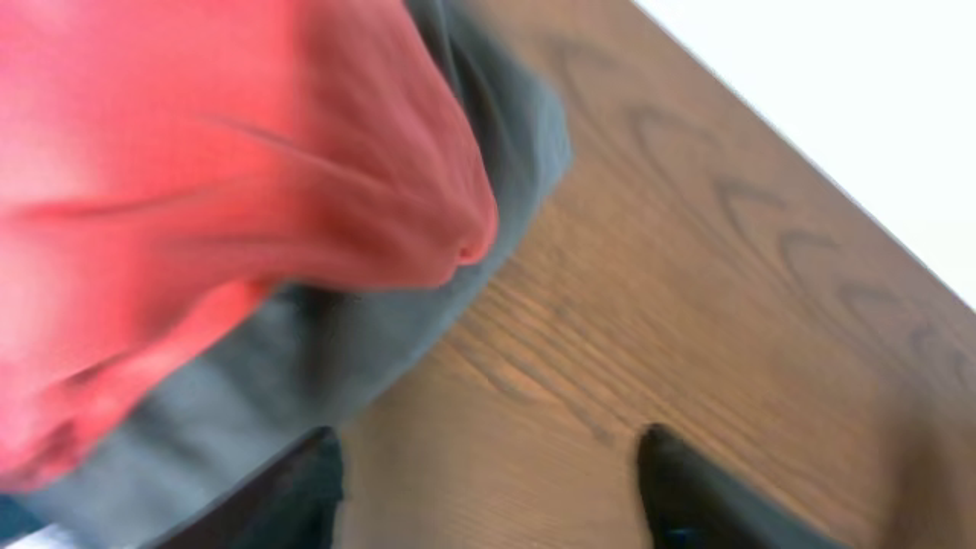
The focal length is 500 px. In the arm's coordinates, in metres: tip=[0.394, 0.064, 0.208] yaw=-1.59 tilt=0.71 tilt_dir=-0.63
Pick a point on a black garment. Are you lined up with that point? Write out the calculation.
Black garment: pixel (327, 345)
Spot straight below the gripper: (356, 382)
Offset right in the image ≈ -0.013 m
Offset up in the image ≈ 0.016 m
Image right, in the arm's axes = (cos(yaw), sin(yaw)) = (cos(-1.59), sin(-1.59)) = (-0.019, -1.000)
Image up, in the arm's axes = (-sin(yaw), cos(yaw)) = (1.000, -0.019)
Move = offset right * image right + offset up * image up = -0.013 * (-0.019, -1.000) + 0.016 * (1.000, -0.019) = (0.016, 0.013) m
Target = tip + move = (0.394, 0.064) + (0.016, 0.013) = (0.410, 0.077) m
Distance to move = sqrt(0.016^2 + 0.013^2) = 0.021 m
Lined up (within 0.02 m)? 0.021 >= 0.02, so no
